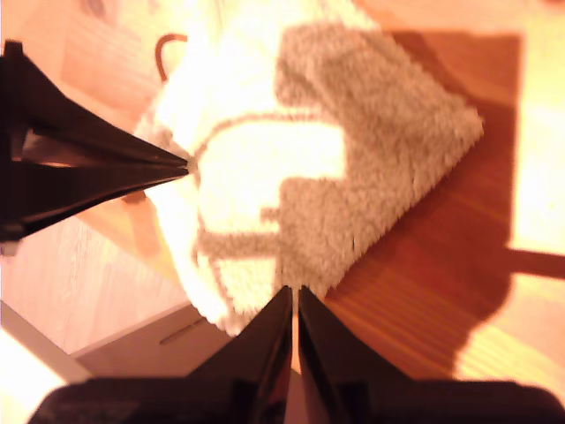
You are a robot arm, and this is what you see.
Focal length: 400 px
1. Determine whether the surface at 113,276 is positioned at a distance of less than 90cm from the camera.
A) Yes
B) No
B
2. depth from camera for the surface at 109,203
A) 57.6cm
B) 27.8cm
B
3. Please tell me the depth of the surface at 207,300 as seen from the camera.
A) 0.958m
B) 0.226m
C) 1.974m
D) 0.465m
B
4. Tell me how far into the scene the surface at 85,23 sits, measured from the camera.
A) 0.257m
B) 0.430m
A
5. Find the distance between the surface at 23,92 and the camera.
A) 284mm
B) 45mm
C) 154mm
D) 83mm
C
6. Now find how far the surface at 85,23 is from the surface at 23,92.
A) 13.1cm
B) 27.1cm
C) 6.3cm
A
